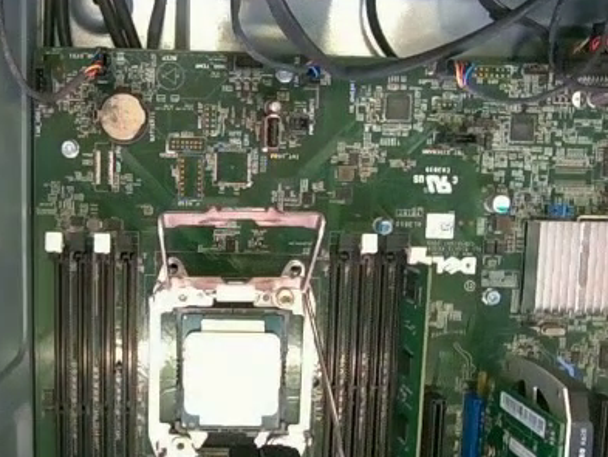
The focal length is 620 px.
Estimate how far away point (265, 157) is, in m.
0.279
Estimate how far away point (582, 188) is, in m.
0.285
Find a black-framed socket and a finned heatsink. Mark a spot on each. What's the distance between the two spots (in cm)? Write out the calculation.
Black-framed socket: at (169, 377), depth ≈ 28.5 cm
Finned heatsink: at (576, 264), depth ≈ 27.9 cm
Difference across the image ≈ 19.4 cm
Depth difference = 28.5 - 27.9 = 0.6 cm
Straight-line distance = sqrt(difference across the image^2 + depth difference^2) = sqrt(19.4^2 + 0.6^2) = 19.4 cm
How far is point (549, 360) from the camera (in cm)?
29.3
